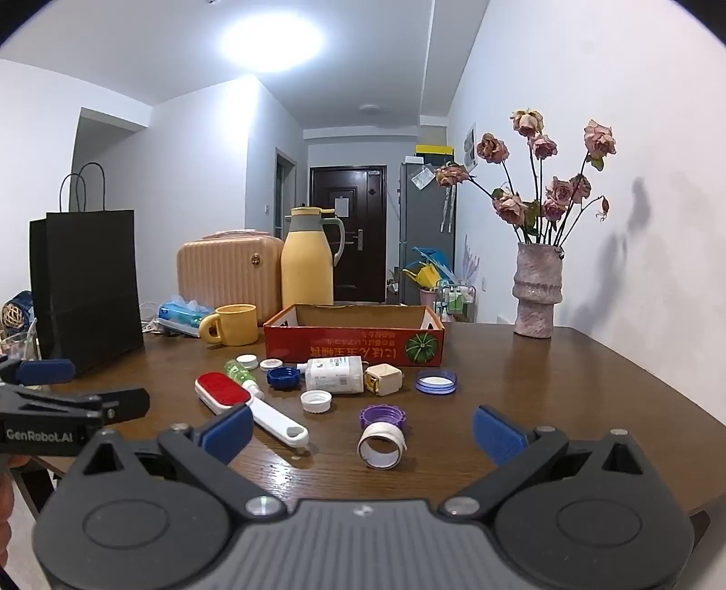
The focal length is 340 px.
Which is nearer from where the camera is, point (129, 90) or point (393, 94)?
point (129, 90)

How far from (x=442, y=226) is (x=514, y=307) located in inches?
75.70

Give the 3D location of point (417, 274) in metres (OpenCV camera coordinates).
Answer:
(0.495, -0.494, 3.116)

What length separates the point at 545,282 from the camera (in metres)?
0.753

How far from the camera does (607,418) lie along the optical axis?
395mm

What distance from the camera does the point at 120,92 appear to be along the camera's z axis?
216.7 centimetres

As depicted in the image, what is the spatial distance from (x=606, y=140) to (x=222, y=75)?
3.501 m

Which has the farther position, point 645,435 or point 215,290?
point 215,290

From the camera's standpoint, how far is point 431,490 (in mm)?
295

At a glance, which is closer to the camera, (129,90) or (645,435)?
(645,435)

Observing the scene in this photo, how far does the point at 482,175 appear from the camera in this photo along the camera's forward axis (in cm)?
208.7

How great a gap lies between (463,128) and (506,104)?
1.342m

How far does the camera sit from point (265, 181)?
10.975ft

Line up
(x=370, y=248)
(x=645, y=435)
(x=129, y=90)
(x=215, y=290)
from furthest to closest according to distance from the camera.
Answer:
(x=370, y=248)
(x=129, y=90)
(x=215, y=290)
(x=645, y=435)

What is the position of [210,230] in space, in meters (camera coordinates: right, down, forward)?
(-1.511, -0.955, 2.979)

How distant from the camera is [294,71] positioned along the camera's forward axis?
2.626 meters

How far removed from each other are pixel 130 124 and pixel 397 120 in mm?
3490

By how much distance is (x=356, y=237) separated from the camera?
5040 millimetres

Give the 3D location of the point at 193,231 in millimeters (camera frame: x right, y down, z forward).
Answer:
(-1726, -969, 2990)

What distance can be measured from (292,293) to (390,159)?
15.070 ft

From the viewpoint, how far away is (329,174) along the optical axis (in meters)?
4.842

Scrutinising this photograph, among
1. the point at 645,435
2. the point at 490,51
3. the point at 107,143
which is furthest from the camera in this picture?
the point at 107,143

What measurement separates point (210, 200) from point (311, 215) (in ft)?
8.747
